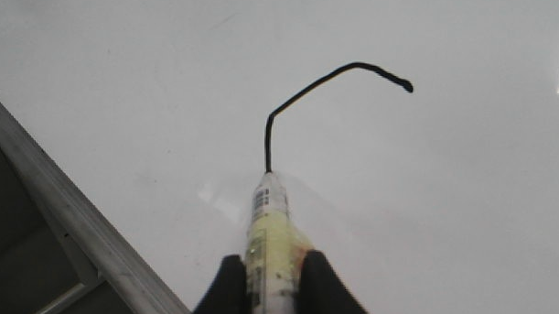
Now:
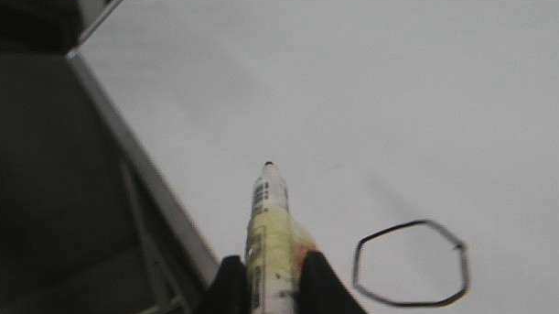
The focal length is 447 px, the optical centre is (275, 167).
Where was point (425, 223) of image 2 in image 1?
[355, 67]
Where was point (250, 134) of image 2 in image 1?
[103, 12]
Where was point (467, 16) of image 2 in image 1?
out of view
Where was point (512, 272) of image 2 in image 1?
[482, 99]
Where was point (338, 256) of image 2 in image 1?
[246, 142]
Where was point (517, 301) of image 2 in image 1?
[495, 136]
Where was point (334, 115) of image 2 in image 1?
out of view
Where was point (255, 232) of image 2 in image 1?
moved
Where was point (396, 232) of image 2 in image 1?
[318, 89]
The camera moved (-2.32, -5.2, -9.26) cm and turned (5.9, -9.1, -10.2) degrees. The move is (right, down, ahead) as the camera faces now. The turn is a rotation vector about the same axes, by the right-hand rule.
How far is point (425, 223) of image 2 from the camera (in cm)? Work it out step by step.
In image 1: (355, 67)
Lens distortion: small
Without the rotation = (355, 67) rotated by (-5.9, 9.1, 10.2) degrees = (442, 133)
Parallax in y = 133 − 223 = -90 px
Pixels from centre = 133 − 167 = -34 px
Depth = (focal length × move down − pixels from centre × move ahead) ÷ parallax = (447 × (-5.2) − (-34) × (-9.26)) ÷ (-90) = (-2324.4 − 314.84) ÷ (-90) = -2639.24 ÷ (-90) = 29.3 cm
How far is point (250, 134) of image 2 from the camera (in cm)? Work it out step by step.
In image 1: (103, 12)
Lens distortion: small
Without the rotation = (103, 12) rotated by (-5.9, 9.1, 10.2) degrees = (208, 47)
Parallax in y = 47 − 134 = -87 px
Pixels from centre = 47 − 167 = -120 px
Depth = (focal length × move down − pixels from centre × move ahead) ÷ parallax = (447 × (-5.2) − (-120) × (-9.26)) ÷ (-87) = (-2324.4 − 1111.2) ÷ (-87) = -3435.6 ÷ (-87) = 39.5 cm
